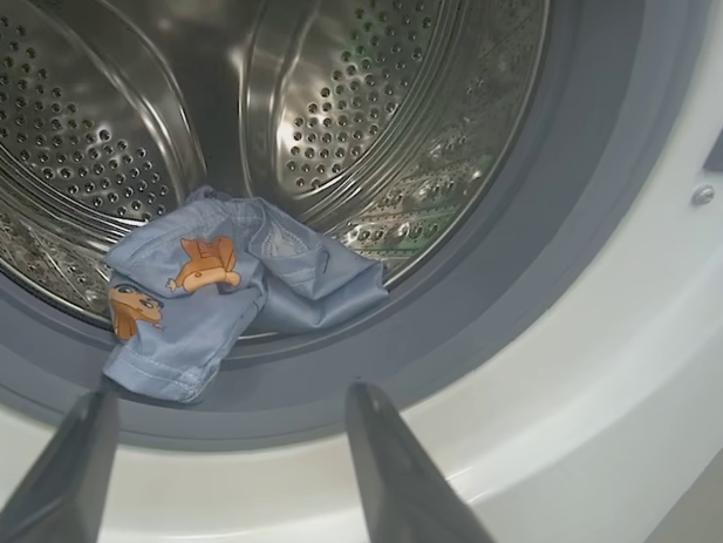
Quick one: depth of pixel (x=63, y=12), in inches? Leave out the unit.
18.2
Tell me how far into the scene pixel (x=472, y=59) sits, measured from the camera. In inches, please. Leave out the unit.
22.1
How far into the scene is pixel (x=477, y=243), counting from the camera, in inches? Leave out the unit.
12.7
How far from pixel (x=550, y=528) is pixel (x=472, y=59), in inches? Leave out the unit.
15.7
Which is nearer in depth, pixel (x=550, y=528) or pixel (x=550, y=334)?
pixel (x=550, y=334)
